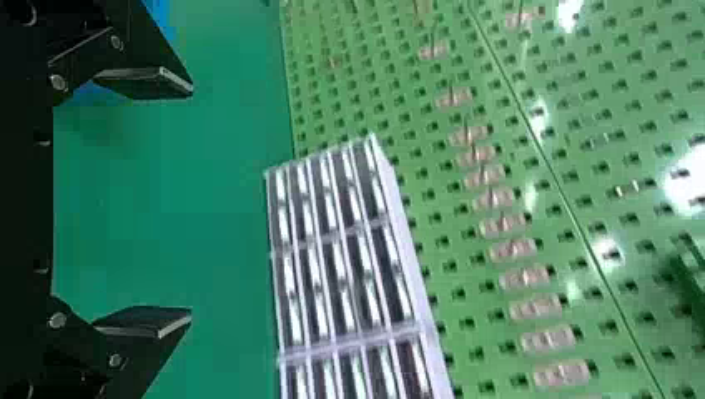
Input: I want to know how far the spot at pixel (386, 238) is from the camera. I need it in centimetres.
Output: 54.7
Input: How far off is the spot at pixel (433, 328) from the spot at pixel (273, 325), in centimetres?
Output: 25.4
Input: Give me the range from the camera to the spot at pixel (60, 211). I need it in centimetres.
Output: 29.6
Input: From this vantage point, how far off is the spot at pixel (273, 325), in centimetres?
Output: 55.5
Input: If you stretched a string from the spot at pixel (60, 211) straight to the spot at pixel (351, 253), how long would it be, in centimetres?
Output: 36.4
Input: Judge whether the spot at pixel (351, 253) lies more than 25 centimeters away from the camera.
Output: yes
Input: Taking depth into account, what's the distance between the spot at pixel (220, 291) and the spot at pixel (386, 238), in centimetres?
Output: 24.5
